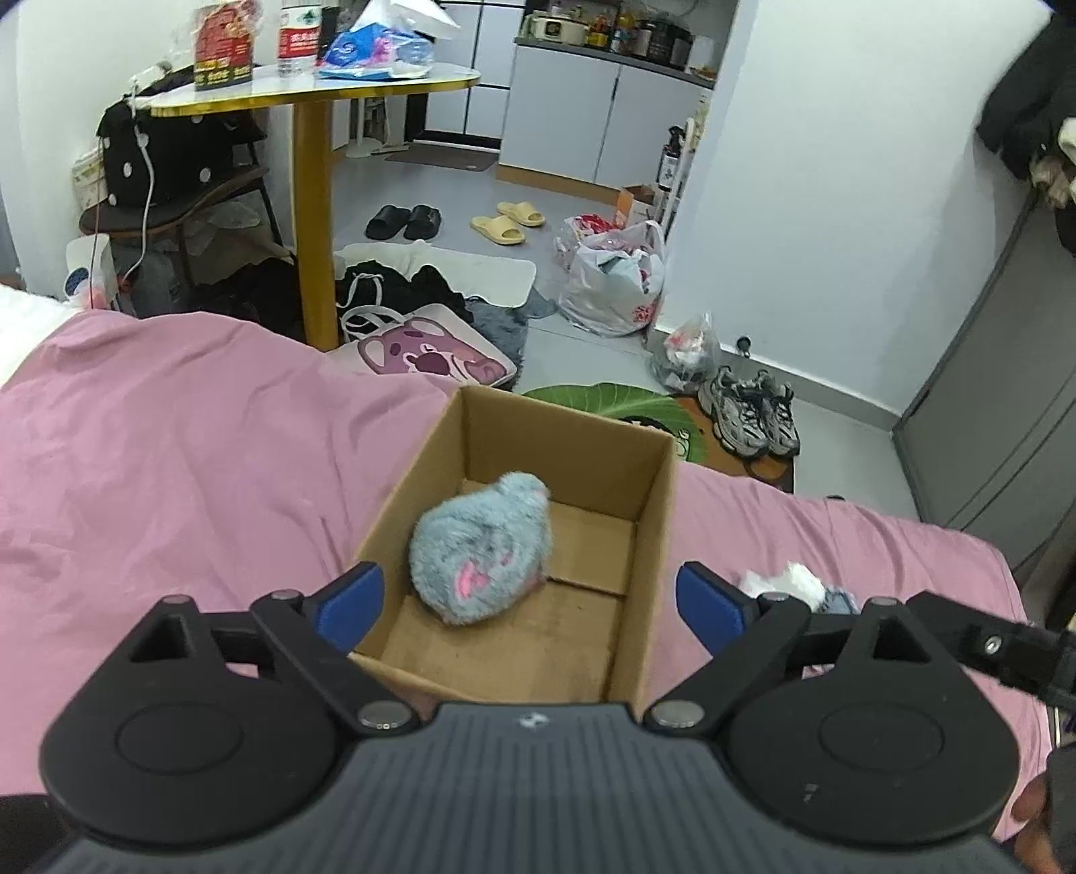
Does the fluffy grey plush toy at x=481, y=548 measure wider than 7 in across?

No.

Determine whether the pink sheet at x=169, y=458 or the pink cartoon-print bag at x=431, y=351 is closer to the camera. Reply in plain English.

Out of the pink sheet at x=169, y=458 and the pink cartoon-print bag at x=431, y=351, closest to the camera is the pink sheet.

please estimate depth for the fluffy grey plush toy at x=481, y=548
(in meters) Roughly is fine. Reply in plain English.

The range from the camera to the fluffy grey plush toy at x=481, y=548 is 0.29 m.

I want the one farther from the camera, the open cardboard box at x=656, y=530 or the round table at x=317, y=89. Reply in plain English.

Of the open cardboard box at x=656, y=530 and the round table at x=317, y=89, the one sitting further away is the round table.

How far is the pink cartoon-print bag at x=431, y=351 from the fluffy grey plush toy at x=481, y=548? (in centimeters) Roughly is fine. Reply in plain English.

The pink cartoon-print bag at x=431, y=351 and the fluffy grey plush toy at x=481, y=548 sit about 83 cm from each other.

